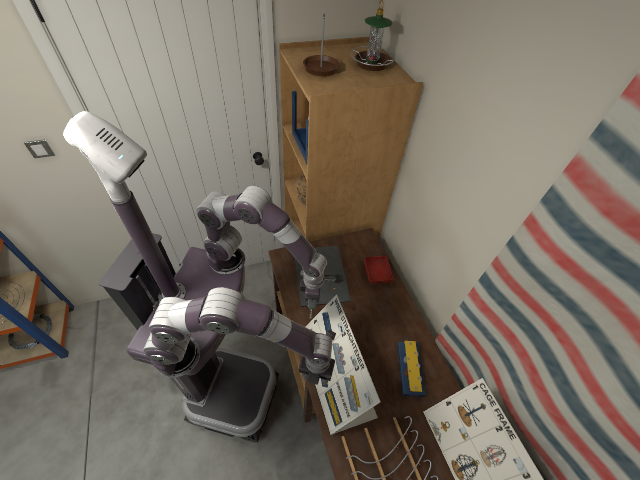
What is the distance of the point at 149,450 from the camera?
1.932 m

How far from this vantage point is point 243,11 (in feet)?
4.749

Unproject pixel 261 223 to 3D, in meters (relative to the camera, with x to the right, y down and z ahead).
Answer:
(-0.167, -0.047, 1.003)

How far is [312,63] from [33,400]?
242.6 centimetres

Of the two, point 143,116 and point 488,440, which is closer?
point 488,440

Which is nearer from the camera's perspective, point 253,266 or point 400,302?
point 400,302

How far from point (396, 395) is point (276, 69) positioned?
60.78 inches

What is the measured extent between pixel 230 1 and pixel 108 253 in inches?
63.82

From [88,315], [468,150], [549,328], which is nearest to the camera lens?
[549,328]

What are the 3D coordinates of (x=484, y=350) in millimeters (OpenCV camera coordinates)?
(617, 414, 1318)

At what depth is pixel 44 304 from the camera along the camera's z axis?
2.344 meters

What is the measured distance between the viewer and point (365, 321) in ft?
5.306

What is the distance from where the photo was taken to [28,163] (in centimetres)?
163.1

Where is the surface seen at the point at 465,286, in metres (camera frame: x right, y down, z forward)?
(0.590, 0.189, 1.426)

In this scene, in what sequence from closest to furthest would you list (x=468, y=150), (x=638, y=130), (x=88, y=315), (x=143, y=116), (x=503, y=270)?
(x=638, y=130) → (x=503, y=270) → (x=468, y=150) → (x=143, y=116) → (x=88, y=315)

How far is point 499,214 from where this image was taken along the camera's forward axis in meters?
1.166

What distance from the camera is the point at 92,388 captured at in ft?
6.954

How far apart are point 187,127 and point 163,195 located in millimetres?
463

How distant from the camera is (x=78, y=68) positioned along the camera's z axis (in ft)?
4.644

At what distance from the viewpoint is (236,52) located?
1557 mm

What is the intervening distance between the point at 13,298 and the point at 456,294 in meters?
2.360

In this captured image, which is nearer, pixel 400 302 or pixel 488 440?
pixel 488 440

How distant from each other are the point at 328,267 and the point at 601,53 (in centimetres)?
129.0
